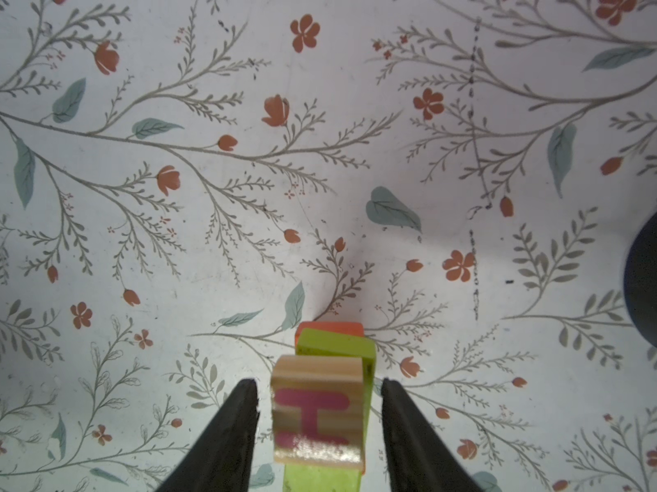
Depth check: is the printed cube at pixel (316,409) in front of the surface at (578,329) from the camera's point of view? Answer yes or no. Yes.
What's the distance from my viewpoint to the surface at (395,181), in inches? Roughly 5.9 in.
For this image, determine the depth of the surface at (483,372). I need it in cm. Roughly 15.8 cm.
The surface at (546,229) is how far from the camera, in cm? Roughly 14.6 cm.
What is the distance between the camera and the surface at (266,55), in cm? Roughly 14.7 cm.
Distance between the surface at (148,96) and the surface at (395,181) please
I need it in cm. Roughly 14.9 cm.
